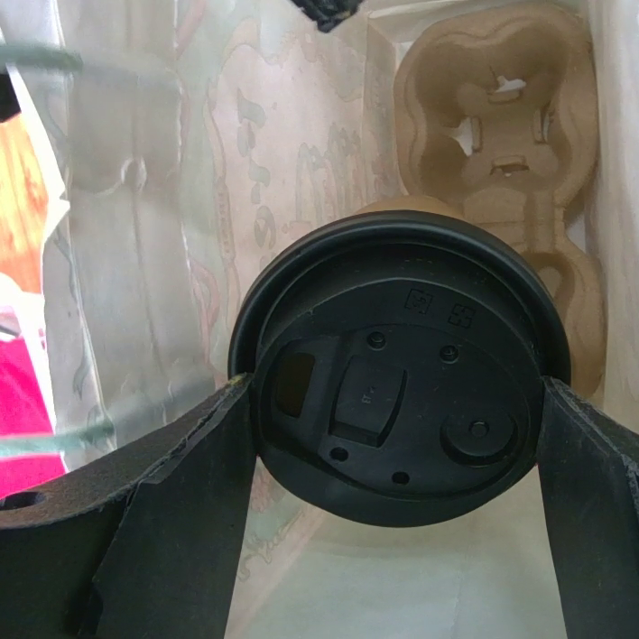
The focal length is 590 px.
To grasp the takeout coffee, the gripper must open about 3.1 in.
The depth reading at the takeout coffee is 5.2 in.
